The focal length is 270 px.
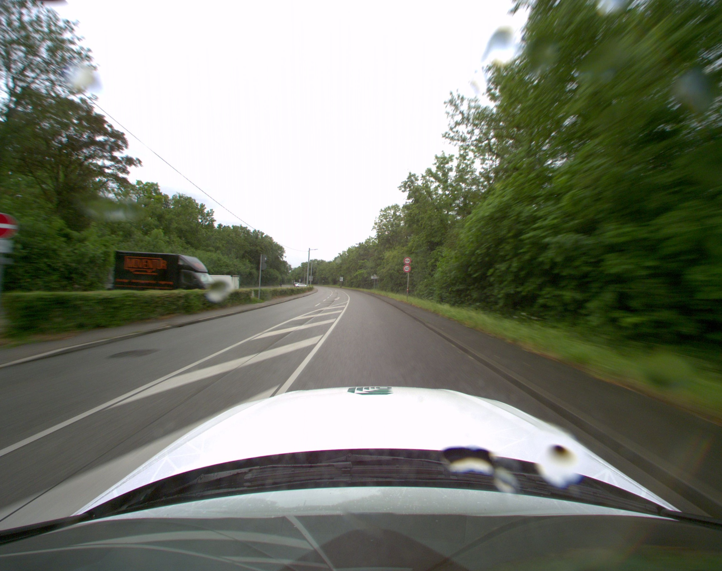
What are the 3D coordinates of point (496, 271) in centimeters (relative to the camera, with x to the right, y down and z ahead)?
(501, -47, 1034)

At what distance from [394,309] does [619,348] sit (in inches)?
456

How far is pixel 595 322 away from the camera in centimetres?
696

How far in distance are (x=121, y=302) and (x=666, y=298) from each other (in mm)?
14165

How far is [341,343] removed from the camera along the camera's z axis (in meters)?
7.10

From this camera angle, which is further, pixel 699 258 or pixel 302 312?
pixel 302 312

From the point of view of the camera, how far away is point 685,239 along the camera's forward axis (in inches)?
164

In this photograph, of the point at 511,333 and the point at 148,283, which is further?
the point at 148,283

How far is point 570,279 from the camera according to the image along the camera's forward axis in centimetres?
774

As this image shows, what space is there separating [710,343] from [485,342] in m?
3.92

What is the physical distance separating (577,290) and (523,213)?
2.71 metres

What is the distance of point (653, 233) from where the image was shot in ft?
15.5

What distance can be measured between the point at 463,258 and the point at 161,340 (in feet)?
39.1

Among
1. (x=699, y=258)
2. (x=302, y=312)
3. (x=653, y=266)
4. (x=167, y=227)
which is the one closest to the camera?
(x=699, y=258)

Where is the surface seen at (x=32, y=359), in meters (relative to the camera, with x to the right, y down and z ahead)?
(-6.71, 1.50, 5.43)

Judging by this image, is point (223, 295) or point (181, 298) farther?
point (223, 295)

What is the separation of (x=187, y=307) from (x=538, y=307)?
14.6 m

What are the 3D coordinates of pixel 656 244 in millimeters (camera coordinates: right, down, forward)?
(5322, -702, 4951)

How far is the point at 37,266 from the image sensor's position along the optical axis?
16845 mm

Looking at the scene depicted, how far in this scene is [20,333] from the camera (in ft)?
21.3

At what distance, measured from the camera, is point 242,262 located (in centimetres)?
6843

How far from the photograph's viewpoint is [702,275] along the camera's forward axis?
4.11 metres

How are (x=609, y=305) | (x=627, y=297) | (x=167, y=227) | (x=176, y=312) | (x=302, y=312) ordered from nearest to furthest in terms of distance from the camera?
(x=627, y=297) → (x=609, y=305) → (x=176, y=312) → (x=302, y=312) → (x=167, y=227)
